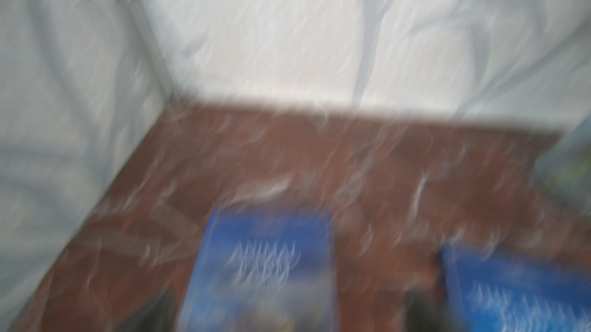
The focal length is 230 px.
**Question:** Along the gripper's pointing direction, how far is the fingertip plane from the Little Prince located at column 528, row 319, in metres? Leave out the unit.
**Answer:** 0.072

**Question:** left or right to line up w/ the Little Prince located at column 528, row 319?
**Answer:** right

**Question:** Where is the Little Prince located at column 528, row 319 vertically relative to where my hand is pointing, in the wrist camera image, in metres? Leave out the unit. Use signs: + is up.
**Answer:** -0.133

